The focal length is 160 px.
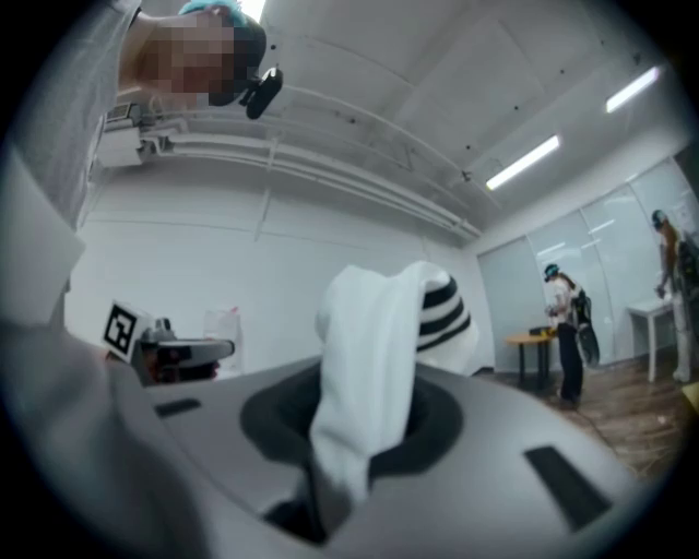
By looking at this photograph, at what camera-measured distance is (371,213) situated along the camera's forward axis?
2426 millimetres

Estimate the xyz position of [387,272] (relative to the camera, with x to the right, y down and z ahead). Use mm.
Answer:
(434, -11, 2158)

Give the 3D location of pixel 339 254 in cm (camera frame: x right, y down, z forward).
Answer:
(-18.1, -21.6, 191.0)

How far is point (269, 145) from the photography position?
4.073 feet

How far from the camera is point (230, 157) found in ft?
4.021

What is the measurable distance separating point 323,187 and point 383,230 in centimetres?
109.4

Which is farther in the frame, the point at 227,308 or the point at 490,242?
the point at 490,242

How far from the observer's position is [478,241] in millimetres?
3009

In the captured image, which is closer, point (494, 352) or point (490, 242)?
point (494, 352)

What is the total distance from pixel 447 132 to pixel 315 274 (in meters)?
2.946

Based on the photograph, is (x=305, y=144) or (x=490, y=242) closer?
(x=305, y=144)

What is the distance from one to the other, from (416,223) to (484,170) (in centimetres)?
166.8

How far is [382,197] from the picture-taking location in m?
2.010

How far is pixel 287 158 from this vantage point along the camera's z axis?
1.541 m

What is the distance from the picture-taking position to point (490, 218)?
2748 millimetres

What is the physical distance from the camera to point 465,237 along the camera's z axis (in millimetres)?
3015

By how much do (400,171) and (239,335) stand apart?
3.336m
